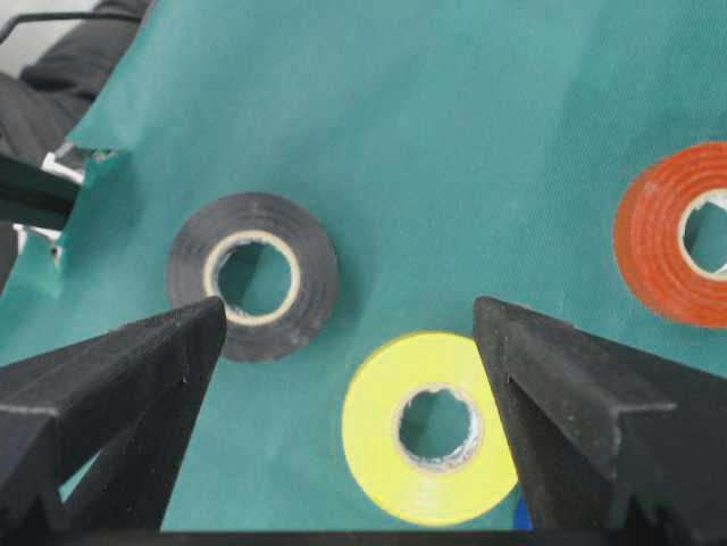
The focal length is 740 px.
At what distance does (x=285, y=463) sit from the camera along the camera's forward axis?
29.9 centimetres

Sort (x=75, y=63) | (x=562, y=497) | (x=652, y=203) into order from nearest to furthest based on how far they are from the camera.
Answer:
1. (x=562, y=497)
2. (x=652, y=203)
3. (x=75, y=63)

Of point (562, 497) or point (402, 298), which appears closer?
point (562, 497)

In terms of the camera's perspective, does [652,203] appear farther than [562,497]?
Yes

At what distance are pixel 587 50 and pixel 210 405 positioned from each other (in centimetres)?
20.7

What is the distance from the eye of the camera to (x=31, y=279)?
0.288m

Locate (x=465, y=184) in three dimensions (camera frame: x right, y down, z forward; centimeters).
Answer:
(4.2, -3.9, 29.5)

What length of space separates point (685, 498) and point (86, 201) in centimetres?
25.4

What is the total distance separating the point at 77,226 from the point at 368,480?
14.8cm

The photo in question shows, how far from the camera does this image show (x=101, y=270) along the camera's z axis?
293 millimetres

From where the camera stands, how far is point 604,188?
0.297 meters

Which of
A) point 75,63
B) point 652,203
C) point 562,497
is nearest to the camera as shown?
point 562,497

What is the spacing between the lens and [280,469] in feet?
0.982

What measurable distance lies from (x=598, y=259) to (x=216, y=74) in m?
0.169

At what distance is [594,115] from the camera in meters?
0.295

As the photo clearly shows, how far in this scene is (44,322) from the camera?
29.3 cm

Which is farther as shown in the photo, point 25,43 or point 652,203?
point 25,43

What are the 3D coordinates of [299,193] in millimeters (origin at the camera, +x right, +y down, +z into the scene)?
(-25, -36, 293)

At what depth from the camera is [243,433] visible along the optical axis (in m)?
0.298

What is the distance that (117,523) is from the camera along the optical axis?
11.5 cm

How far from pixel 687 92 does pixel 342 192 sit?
14.4 centimetres

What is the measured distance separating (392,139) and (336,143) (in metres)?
0.022

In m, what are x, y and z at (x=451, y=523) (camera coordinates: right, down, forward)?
(0.035, 0.092, 0.282)
